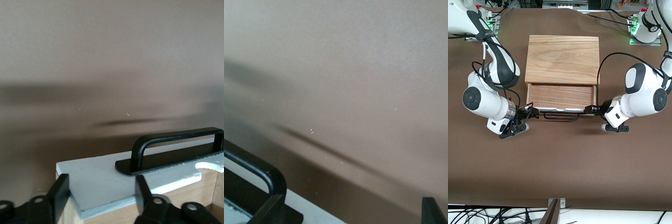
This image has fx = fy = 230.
range to the handle at (231, 158) from gripper tips: 0.103 metres.
